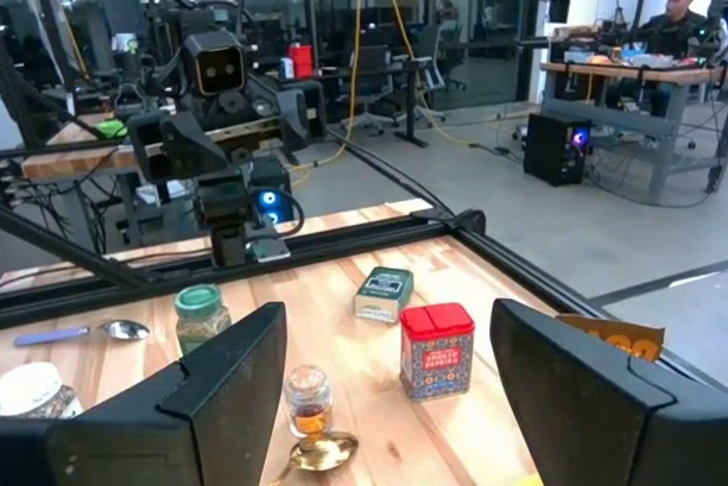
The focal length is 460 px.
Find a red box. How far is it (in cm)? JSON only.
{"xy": [437, 326], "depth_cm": 41.9}
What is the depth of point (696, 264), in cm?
231.2
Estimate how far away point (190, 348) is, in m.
0.442
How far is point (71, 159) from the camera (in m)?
1.447
